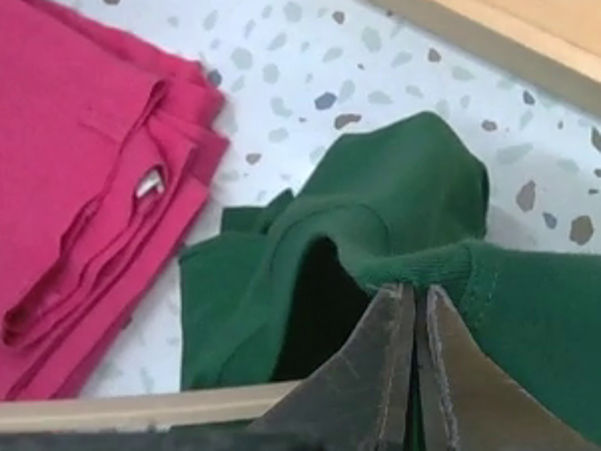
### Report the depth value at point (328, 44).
Around 565 millimeters

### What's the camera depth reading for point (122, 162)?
Around 550 millimeters

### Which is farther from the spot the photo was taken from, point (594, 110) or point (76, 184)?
Point (76, 184)

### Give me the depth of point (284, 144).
Around 556 millimeters

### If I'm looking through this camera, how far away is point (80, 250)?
Around 546 millimeters

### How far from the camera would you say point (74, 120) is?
Around 571 millimeters

